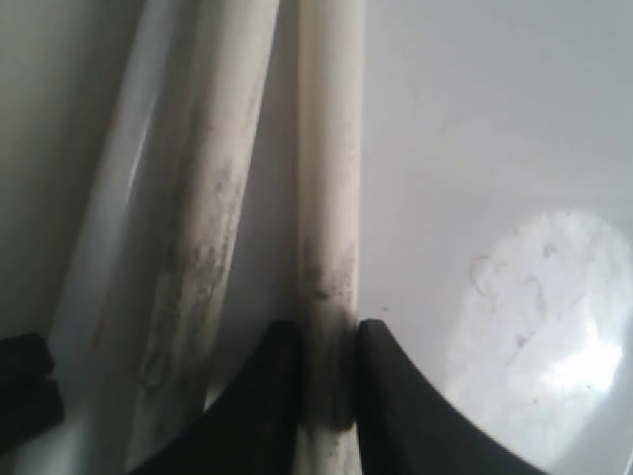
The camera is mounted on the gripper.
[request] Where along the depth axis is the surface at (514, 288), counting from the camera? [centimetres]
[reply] Somewhere near 12.5 centimetres.
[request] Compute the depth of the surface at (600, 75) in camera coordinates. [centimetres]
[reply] Estimated at 11.9 centimetres.
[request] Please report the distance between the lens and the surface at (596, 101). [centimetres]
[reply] The depth is 12.0 centimetres.
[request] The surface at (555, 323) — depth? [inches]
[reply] It's roughly 5.2 inches from the lens.
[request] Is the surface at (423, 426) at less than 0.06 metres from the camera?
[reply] No.
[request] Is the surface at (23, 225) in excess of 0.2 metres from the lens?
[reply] No.
